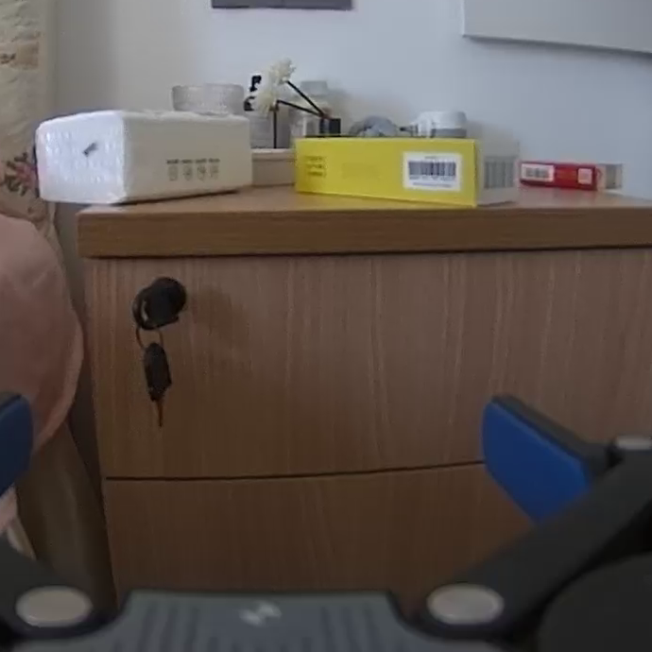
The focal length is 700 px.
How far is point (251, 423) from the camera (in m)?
0.42
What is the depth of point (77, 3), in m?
0.81
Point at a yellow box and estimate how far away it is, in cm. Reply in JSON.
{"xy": [404, 169], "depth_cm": 44.4}
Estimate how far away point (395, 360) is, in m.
0.42
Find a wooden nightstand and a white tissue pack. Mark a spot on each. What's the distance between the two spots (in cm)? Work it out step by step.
Wooden nightstand: at (342, 344), depth ≈ 41.9 cm
White tissue pack: at (90, 157), depth ≈ 44.3 cm
Gap across the image ≈ 19.8 cm
Depth gap = 44.3 - 41.9 = 2.4 cm
Total distance = √(gap across the image² + depth gap²) = √(19.8² + 2.4²) = 19.9 cm
